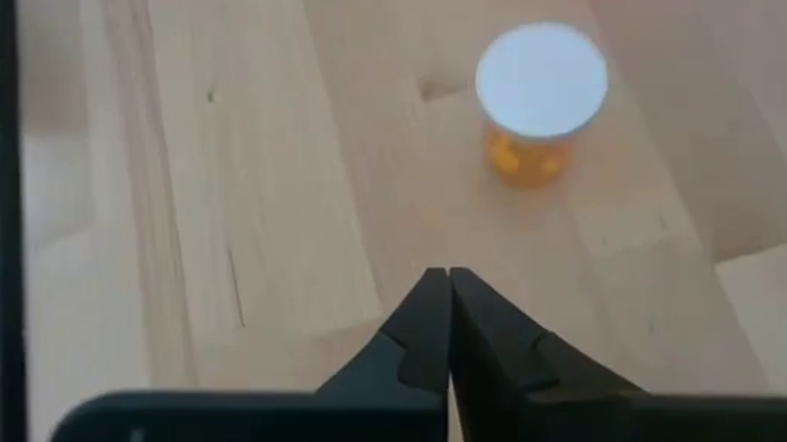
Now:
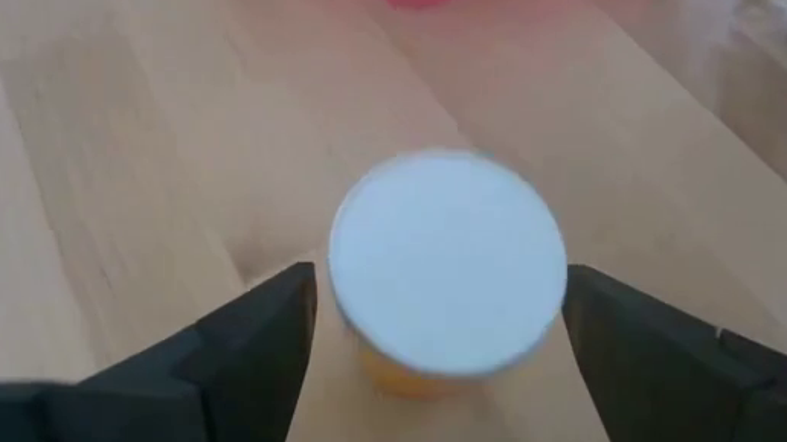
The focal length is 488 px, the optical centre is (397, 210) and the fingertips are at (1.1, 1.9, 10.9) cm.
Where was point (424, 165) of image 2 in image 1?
[537, 33]
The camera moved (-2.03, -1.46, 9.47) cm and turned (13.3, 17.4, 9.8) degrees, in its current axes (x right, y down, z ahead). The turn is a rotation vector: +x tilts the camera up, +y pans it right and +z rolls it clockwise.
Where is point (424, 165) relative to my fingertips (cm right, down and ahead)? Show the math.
In image 1: (537, 33)
Lens distortion: small
With the camera's turn undone = (537, 33) rotated by (-13.3, -17.4, -9.8) degrees = (362, 150)
Shift in x = 362 - 424 = -62 px
Pixels from centre = 362 - 397 = -35 px
Depth = (focal length * move right - pixels from centre * move ahead) / shift = (488 * (-2.03) - (-35) * 9.47) / (-62) = (-990.64 - (-331.45)) / (-62) = -659.19 / (-62) = 10.6 cm
Right of the camera = (x - centre x) * depth / focal length = (424 - 397) * 10.6 / 488 = 0.6 cm
Down from the camera = (y - centre y) * depth / focal length = (165 - 210) * 10.6 / 488 = -1.0 cm
From the fingertips = (right, down, depth) - fingertips = (0.6, -1.0, 10.6) - (1.1, 1.9, 10.9) = (-0.5, -2.9, -0.3) cm
Between the fingers? no
